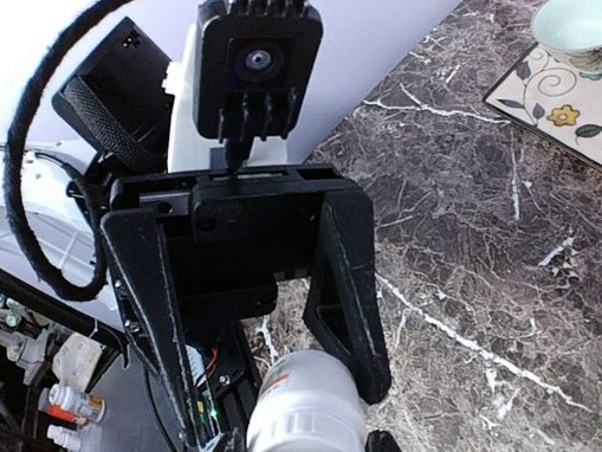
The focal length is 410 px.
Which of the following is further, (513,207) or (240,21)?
(513,207)

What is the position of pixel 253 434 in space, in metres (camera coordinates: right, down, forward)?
(-0.012, 0.050, 0.088)

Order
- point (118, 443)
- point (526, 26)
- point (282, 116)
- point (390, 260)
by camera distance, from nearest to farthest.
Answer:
point (282, 116)
point (390, 260)
point (526, 26)
point (118, 443)

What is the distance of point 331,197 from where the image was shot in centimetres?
15.8

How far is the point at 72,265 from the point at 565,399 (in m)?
0.48

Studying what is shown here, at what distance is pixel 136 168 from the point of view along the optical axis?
0.22 metres

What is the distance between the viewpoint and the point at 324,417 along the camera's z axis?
3.42 inches

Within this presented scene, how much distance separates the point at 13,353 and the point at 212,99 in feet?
4.47

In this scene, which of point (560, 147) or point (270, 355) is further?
point (270, 355)

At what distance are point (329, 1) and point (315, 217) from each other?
55.8 centimetres

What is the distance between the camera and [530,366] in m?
0.27

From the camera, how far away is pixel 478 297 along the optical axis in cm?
33.1

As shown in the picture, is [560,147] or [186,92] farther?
[560,147]

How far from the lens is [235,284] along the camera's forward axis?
17.9 cm

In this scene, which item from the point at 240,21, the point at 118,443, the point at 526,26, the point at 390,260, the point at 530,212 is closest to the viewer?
the point at 240,21

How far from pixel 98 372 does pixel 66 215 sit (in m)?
0.67

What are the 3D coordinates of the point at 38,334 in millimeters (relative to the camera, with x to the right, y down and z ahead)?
(-883, 352, 1130)

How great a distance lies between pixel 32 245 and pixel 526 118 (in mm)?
433

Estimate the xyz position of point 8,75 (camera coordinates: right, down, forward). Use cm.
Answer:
(-43.4, -23.0, 46.9)

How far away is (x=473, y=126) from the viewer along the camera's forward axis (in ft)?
1.44

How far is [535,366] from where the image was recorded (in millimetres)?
263

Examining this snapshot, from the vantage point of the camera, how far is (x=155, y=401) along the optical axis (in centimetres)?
57.2

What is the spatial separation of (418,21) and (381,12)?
0.258 ft
